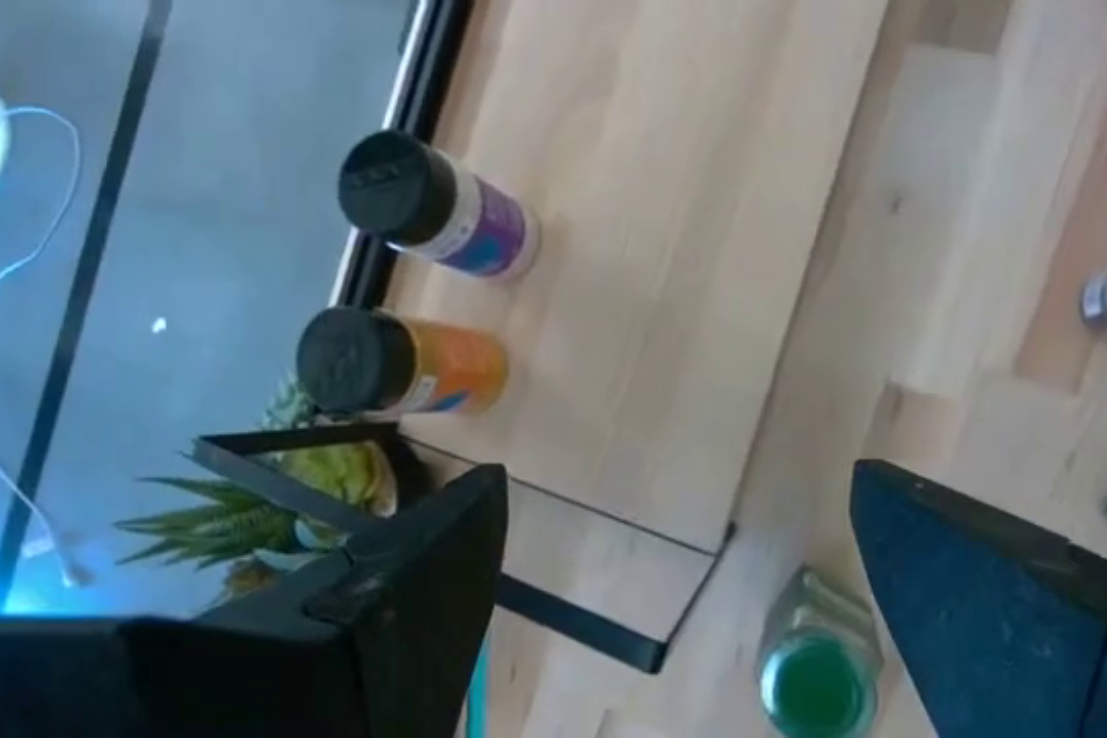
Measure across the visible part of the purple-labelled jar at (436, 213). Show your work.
Physical size ≈ 4.2 cm
Endpoints: (415, 254), (461, 167)
Size in the image = sqrt((461 - 415)^2 + (254 - 167)^2) = 98 px
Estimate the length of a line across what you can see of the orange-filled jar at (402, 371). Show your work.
Physical size ≈ 4.1 cm
Endpoints: (401, 413), (404, 318)
Size in the image = sqrt((404 - 401)^2 + (413 - 318)^2) = 95 px
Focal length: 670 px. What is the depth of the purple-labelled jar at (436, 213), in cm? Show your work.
Depth = focal length * physical size / size in the image = 670 * 4.2 / 98 = 28.7 cm
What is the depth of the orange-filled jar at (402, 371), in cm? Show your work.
Depth = focal length * physical size / size in the image = 670 * 4.1 / 95 = 28.9 cm
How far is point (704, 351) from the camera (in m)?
0.338
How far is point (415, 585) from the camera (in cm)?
6.9
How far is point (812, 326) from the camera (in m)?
0.366
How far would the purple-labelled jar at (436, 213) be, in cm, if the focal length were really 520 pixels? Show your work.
Depth = focal length * physical size / size in the image = 520 * 4.2 / 98 = 22.3 cm
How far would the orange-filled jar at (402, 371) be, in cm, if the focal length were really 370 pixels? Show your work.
Depth = focal length * physical size / size in the image = 370 * 4.1 / 95 = 16.0 cm
